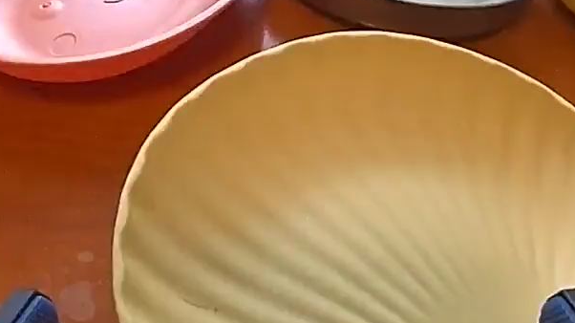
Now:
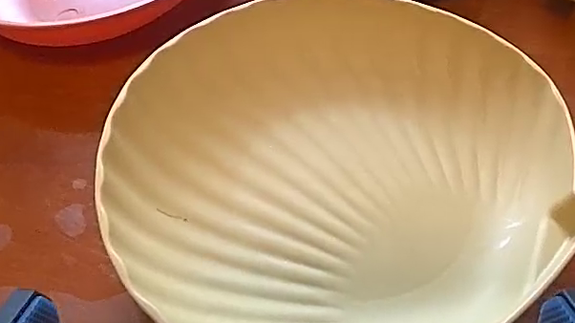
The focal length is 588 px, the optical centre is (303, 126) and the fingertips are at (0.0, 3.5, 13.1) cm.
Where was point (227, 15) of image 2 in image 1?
[259, 60]
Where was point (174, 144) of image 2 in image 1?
[199, 217]
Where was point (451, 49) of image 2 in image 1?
[505, 106]
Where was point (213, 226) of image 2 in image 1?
[246, 318]
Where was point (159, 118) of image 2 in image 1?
[181, 185]
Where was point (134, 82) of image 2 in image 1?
[153, 143]
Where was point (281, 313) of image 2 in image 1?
out of view
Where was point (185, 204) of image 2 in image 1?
[214, 291]
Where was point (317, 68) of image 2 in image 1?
[359, 126]
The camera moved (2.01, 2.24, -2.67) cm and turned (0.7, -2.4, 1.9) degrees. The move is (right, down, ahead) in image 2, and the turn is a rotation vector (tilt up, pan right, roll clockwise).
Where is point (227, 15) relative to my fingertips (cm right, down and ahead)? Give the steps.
Match in image 1: (259, 60)
Lens distortion: small
With the camera's turn undone = (259, 60) rotated by (-0.7, 2.4, -1.9) degrees = (282, 68)
Shift in x = 282 − 227 = 55 px
Pixels from centre = 282 − 303 = -21 px
Depth = (focal length × move right − pixels from centre × move ahead) ÷ shift = (588 × 2.01 − (-21) × (-2.67)) ÷ 55 = (1181.88 − 56.07) ÷ 55 = 1125.81 ÷ 55 = 20.5 cm
Right of the camera = (x − centre x) × depth ÷ focal length = (227 − 303) × 20.5 ÷ 588 = -2.6 cm
Down from the camera = (y − centre y) × depth ÷ focal length = (15 − 126) × 20.5 ÷ 588 = -3.9 cm
From the fingertips = (right, down, depth) − fingertips = (-2.6, -3.9, 20.5) − (0.0, 3.5, 13.1) = (-2.6, -7.4, 7.4) cm
Would closing now pinch that exact spot? no
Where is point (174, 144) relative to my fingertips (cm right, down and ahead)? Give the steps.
Match in image 1: (199, 217)
Lens distortion: small
With the camera's turn undone = (199, 217) rotated by (-0.7, 2.4, -1.9) degrees = (227, 227)
Shift in y = 227 − 144 = 83 px
Pixels from centre = 227 − 126 = 101 px
Depth = (focal length × move down − pixels from centre × move ahead) ÷ shift = (588 × 2.24 − 101 × (-2.67)) ÷ 83 = (1317.12 − (-269.67)) ÷ 83 = 1586.79 ÷ 83 = 19.1 cm
Right of the camera = (x − centre x) × depth ÷ focal length = (174 − 303) × 19.1 ÷ 588 = -4.2 cm
Down from the camera = (y − centre y) × depth ÷ focal length = (144 − 126) × 19.1 ÷ 588 = 0.6 cm
From the fingertips = (right, down, depth) − fingertips = (-4.2, 0.6, 19.1) − (0.0, 3.5, 13.1) = (-4.2, -2.9, 6.0) cm
Would closing now pinch that exact spot? no
